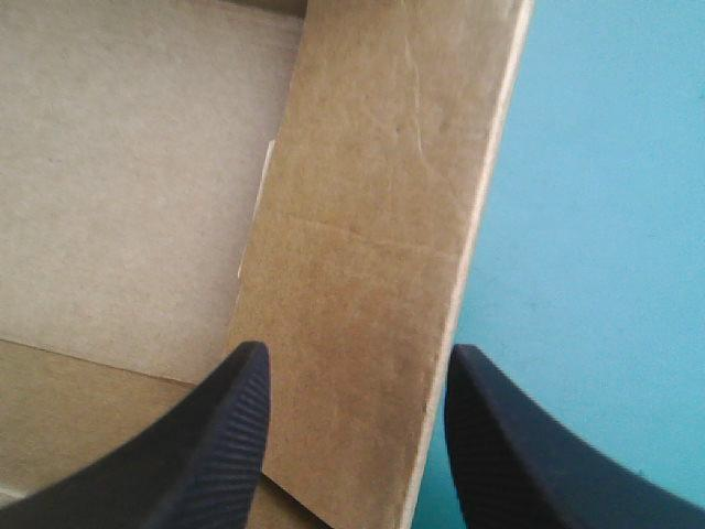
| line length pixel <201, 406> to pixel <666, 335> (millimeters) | 236 |
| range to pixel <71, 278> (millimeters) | 258 |
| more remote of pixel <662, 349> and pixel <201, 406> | pixel <662, 349> |
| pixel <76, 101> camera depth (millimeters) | 260 |
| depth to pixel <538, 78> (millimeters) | 255 |
